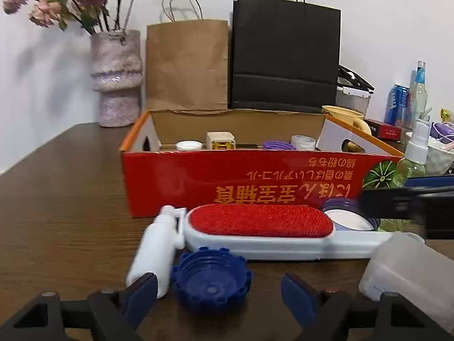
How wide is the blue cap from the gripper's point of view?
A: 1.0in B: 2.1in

B

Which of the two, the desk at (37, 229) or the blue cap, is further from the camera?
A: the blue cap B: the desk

B

